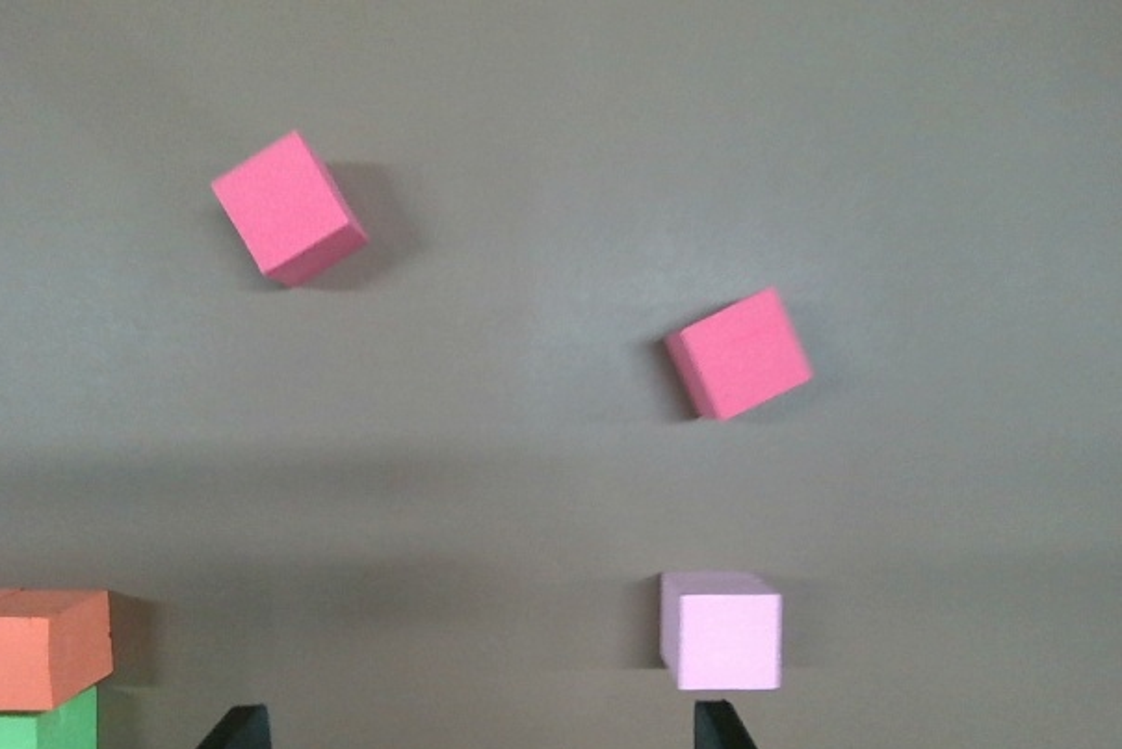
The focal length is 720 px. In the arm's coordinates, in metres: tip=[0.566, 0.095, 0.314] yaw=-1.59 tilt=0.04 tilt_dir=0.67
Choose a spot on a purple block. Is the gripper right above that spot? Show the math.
Purple block: at (719, 617)
Going straight down, the gripper lands at: (522, 495)
Gap right in the picture ≈ 0.118 m
Gap up in the picture ≈ -0.066 m
Picture right, in the arm's axes = (cos(yaw), sin(yaw)) = (cos(-1.59), sin(-1.59)) = (-0.019, -1.000)
Picture up, in the arm's axes = (-sin(yaw), cos(yaw)) = (1.000, -0.019)
Move = gap right × picture right + gap up × picture up = 0.118 × (-0.019, -1.000) + (-0.066) × (1.000, -0.019) = (-0.068, -0.117) m
Goal = tip + move = (0.566, 0.095) + (-0.068, -0.117) = (0.498, -0.022) m
Distance to move = √((-0.068)² + (-0.117)²) = 0.135 m
Lined up (within 0.02 m)? 0.135 ≥ 0.02, so no
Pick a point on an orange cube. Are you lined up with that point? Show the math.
Orange cube: at (30, 649)
Going straight down, the gripper lands at: (522, 495)
Gap right in the picture ≈ -0.298 m
Gap up in the picture ≈ -0.082 m
Picture right, in the arm's axes = (cos(yaw), sin(yaw)) = (cos(-1.59), sin(-1.59)) = (-0.019, -1.000)
Picture up, in the arm's axes = (-sin(yaw), cos(yaw)) = (1.000, -0.019)
Move = gap right × picture right + gap up × picture up = -0.298 × (-0.019, -1.000) + (-0.082) × (1.000, -0.019) = (-0.076, 0.300) m
Goal = tip + move = (0.566, 0.095) + (-0.076, 0.300) = (0.490, 0.395) m
Distance to move = √((-0.076)² + 0.300²) = 0.309 m
Lined up (within 0.02 m)? 0.309 ≥ 0.02, so no
